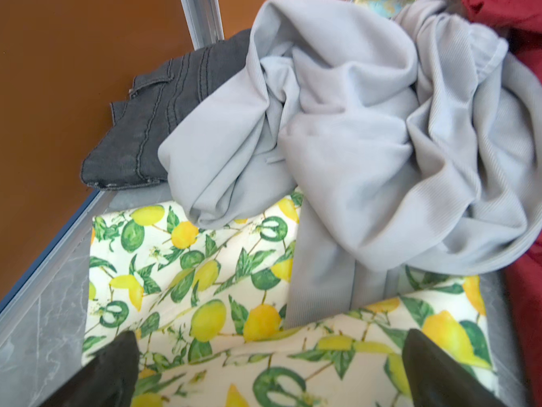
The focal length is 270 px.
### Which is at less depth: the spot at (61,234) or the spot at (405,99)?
spot at (405,99)

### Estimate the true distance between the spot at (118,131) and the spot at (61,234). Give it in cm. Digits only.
12.5

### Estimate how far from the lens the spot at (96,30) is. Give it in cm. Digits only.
27.9

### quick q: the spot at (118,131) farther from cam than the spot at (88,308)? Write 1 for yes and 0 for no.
1

